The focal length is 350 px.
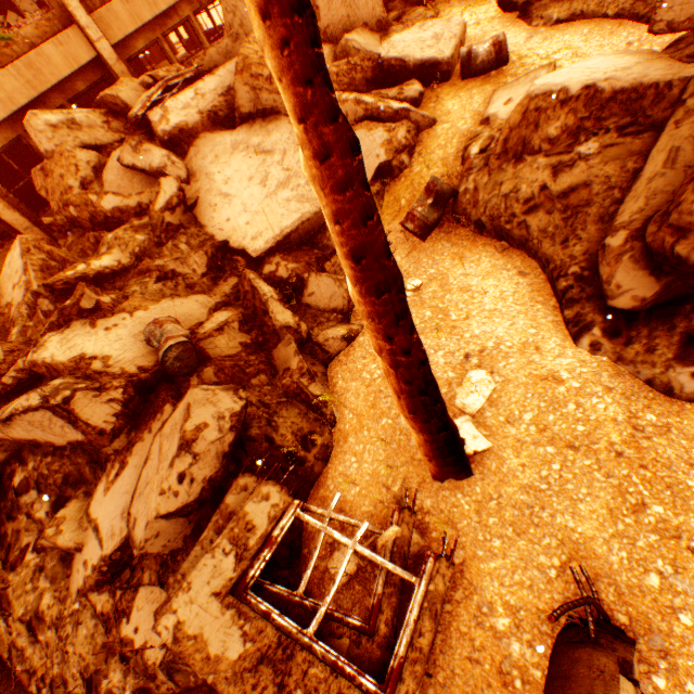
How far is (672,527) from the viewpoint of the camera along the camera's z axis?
2.49 m

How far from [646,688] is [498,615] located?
2.87 ft

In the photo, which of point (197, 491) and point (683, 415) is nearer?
point (683, 415)

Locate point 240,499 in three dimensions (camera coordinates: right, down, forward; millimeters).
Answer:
(-1073, 1531, 3486)

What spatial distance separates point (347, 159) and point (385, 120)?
6206 mm

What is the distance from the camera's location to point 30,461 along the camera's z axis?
5.02m

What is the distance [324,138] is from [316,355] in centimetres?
378

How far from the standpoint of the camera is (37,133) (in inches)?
313

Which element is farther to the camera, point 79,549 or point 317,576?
point 79,549

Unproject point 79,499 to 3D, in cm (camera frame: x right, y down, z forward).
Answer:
(-370, 211, 480)

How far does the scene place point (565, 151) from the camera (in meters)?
4.38

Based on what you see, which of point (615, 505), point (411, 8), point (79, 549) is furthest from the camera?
point (411, 8)

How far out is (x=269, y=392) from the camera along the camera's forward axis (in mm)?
5004

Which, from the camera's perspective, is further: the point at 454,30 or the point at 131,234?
the point at 454,30

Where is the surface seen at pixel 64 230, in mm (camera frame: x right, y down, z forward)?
(-6051, -2497, 7434)

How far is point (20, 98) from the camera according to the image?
865 centimetres

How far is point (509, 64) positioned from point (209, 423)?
28.0ft

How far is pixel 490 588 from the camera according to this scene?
2.83 metres

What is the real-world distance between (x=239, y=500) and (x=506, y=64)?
881 cm

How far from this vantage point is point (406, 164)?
6.73 meters

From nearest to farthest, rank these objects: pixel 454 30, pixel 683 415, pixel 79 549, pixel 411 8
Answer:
pixel 683 415 < pixel 79 549 < pixel 454 30 < pixel 411 8

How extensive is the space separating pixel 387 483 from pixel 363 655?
1.50 m

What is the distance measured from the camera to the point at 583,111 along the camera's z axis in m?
4.25
